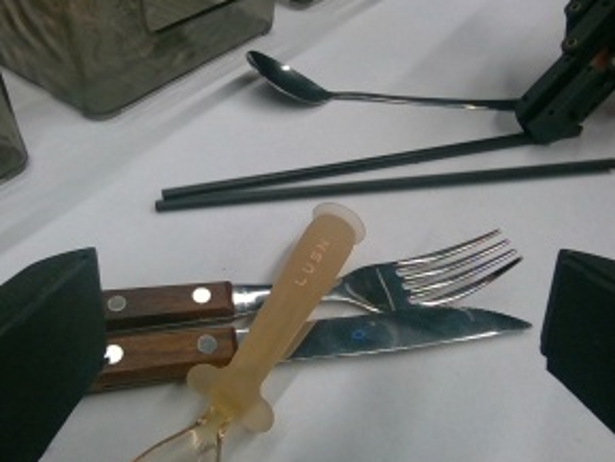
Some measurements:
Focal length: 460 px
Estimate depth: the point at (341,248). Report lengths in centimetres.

About 16.0 centimetres

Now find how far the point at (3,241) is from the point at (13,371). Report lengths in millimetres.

About 130 millimetres

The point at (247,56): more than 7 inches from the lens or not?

Yes

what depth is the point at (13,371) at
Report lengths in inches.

About 2.3 inches

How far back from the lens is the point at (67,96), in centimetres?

About 21.6 centimetres

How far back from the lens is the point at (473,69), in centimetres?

About 31.3 centimetres

